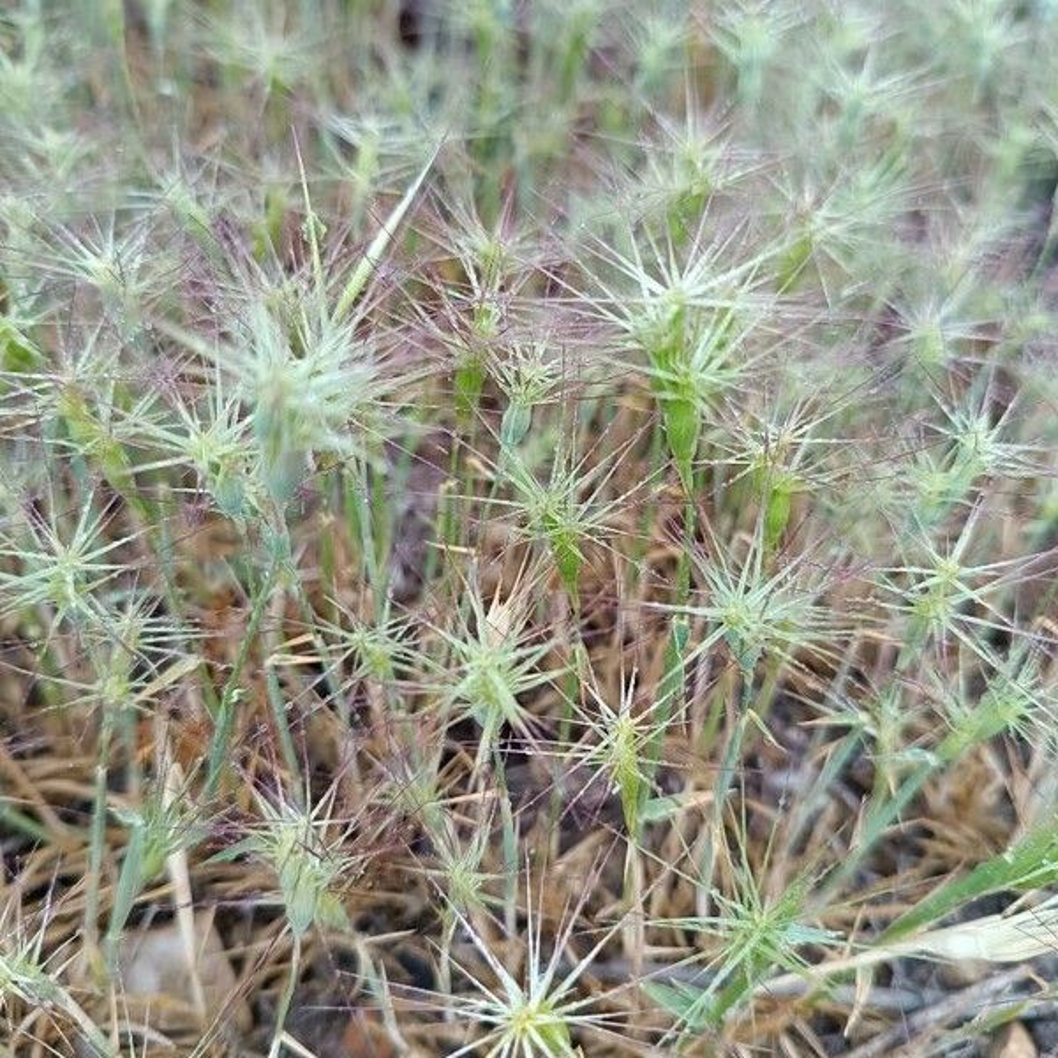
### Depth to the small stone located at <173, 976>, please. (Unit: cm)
56.3 cm

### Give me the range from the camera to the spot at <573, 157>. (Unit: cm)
71.6 cm

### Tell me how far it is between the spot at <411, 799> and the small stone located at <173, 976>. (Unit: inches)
3.6 in

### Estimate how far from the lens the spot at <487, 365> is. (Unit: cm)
52.5 cm

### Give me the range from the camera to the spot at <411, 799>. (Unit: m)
0.531 m

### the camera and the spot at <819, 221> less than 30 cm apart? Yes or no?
no

